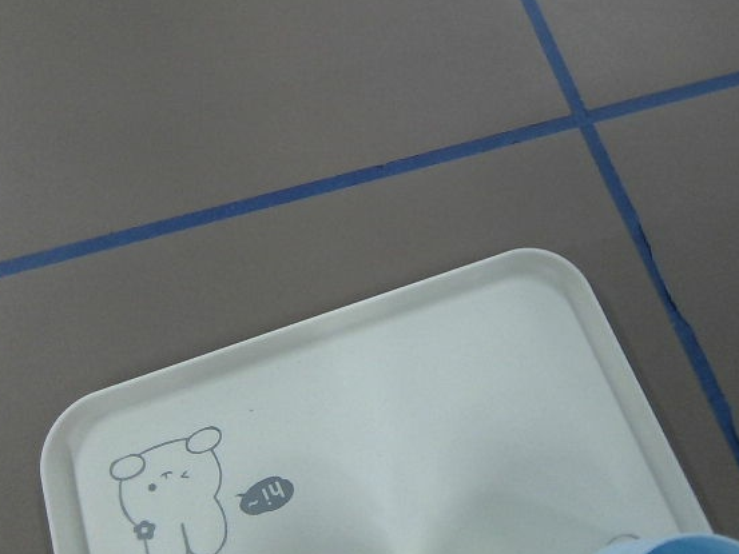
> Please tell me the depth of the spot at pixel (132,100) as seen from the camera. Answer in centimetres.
38.5
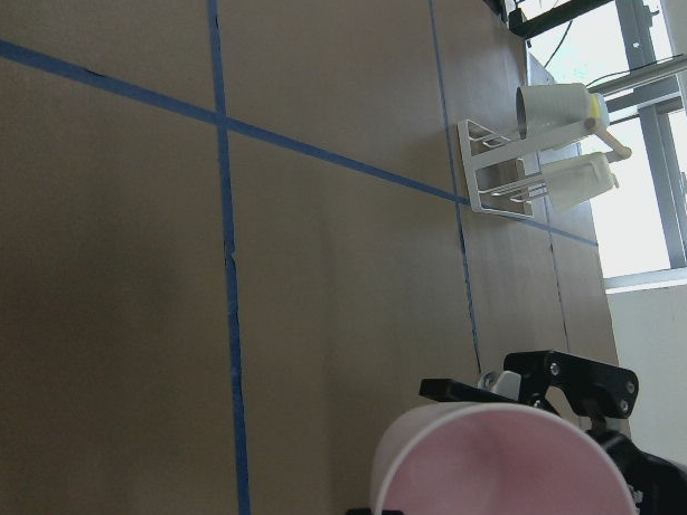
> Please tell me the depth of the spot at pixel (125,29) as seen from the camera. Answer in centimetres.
33.8
